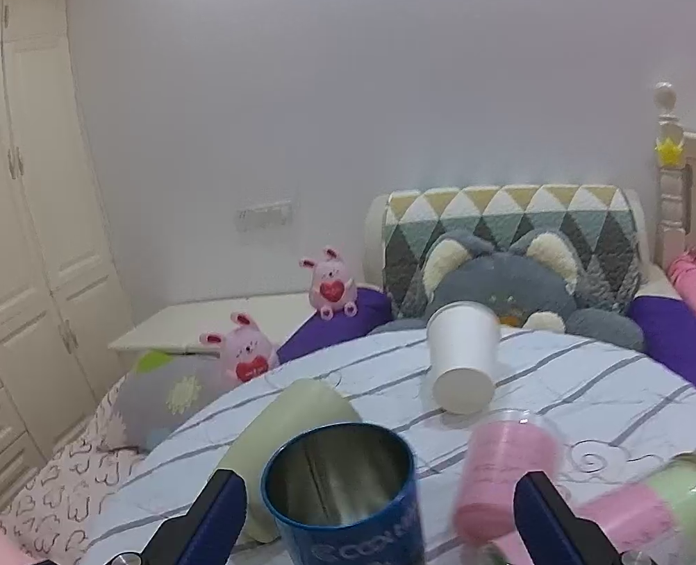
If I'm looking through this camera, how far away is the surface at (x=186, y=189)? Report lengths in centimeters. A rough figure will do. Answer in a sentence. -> Along the camera's viewing axis, the surface at (x=186, y=189) is 154 cm out.
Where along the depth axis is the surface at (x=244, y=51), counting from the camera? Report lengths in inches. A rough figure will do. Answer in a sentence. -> The camera sees the surface at (x=244, y=51) at a depth of 49 in.
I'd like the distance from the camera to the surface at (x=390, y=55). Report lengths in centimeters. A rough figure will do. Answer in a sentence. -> Relative to the camera, the surface at (x=390, y=55) sits at a depth of 110 cm.
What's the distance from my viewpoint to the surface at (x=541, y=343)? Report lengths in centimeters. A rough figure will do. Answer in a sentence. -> Seen from the camera, the surface at (x=541, y=343) lies at a depth of 42 cm.
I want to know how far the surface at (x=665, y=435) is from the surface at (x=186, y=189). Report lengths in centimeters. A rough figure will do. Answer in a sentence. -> The estimated distance from the surface at (x=186, y=189) to the surface at (x=665, y=435) is 162 cm.
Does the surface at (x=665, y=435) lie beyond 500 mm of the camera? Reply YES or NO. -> NO
